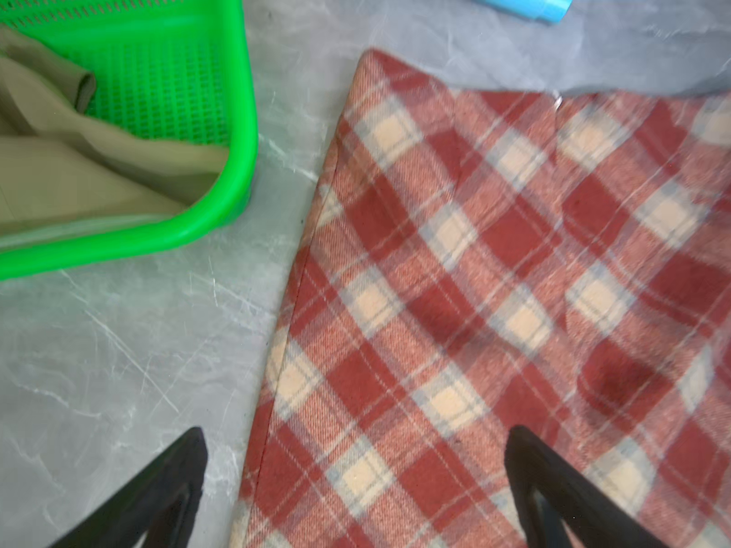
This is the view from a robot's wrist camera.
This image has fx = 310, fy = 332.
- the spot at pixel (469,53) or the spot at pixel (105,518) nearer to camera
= spot at pixel (105,518)
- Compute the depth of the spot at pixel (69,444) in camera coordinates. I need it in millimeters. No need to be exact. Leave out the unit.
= 251
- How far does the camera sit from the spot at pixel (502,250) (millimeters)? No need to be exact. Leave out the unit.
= 267
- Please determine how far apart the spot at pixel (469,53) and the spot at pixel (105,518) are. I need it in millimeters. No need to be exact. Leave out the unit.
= 370
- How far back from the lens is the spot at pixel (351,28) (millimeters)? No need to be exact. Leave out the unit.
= 293
